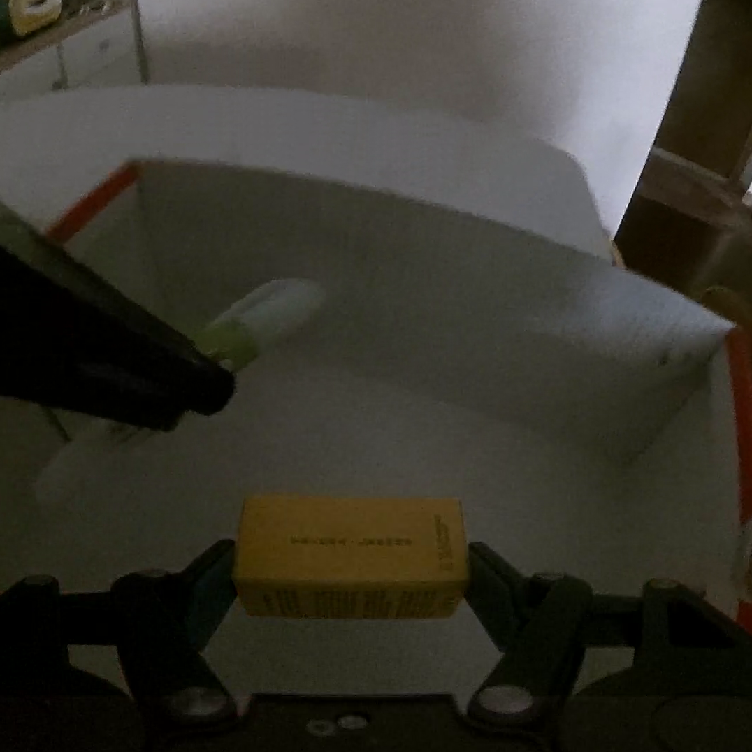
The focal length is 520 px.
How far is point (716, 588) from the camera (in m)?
0.122
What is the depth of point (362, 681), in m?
0.188
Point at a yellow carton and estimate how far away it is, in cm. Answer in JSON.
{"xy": [353, 558], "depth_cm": 13.3}
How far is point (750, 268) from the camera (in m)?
1.718
